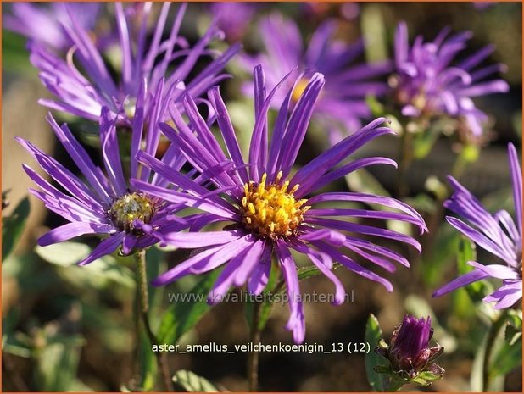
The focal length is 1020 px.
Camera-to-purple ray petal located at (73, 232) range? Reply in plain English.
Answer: About 6.0 in from the camera.
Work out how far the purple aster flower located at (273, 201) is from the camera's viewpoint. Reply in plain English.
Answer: It's 6.6 in away.
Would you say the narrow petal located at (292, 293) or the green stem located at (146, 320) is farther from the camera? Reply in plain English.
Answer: The green stem.
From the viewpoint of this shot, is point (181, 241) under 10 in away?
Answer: Yes.
